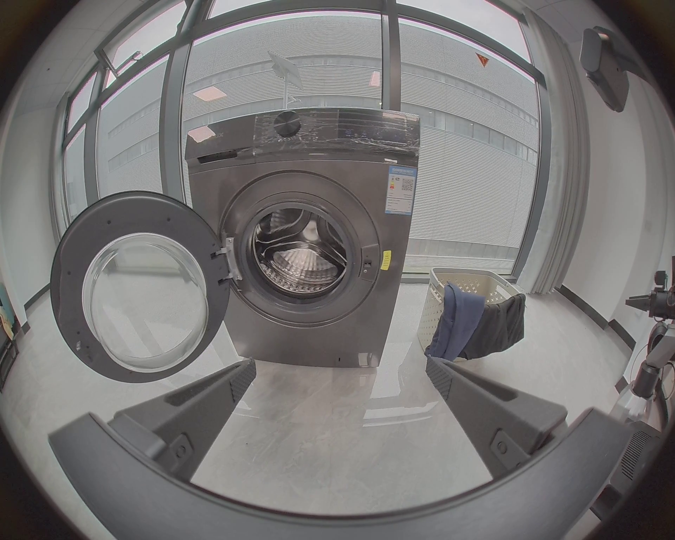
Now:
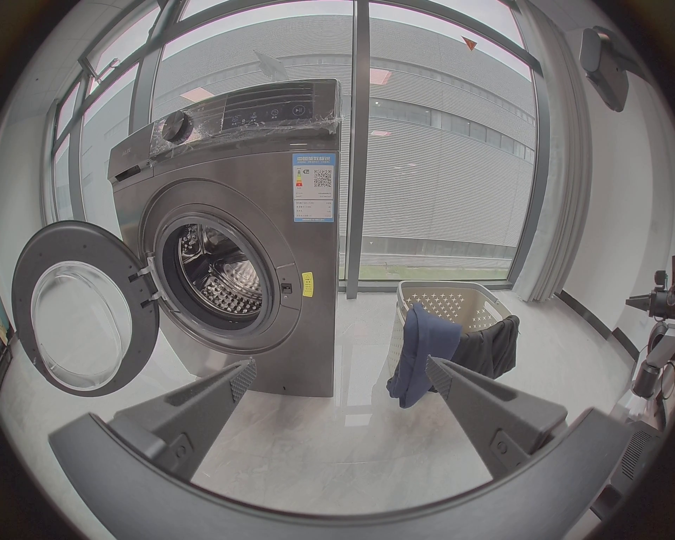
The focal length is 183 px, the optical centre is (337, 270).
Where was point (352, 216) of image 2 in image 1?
hidden
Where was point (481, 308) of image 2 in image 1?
[494, 291]
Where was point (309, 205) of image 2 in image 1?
[396, 202]
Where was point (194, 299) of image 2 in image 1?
[264, 279]
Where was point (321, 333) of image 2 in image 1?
[386, 302]
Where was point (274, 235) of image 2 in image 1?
[366, 222]
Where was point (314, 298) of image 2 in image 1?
[388, 271]
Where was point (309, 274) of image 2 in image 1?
[389, 252]
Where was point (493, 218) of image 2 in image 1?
[499, 218]
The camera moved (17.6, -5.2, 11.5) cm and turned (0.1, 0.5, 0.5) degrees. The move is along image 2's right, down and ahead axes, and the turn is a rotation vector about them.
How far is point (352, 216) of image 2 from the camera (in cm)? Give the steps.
Match in image 1: hidden, so can't triangulate
Estimated depth ≈ 91.0 cm
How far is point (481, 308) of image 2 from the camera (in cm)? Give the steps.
Match in image 1: (494, 291)
Lens distortion: too large to triangulate
Estimated depth ≈ 58.9 cm
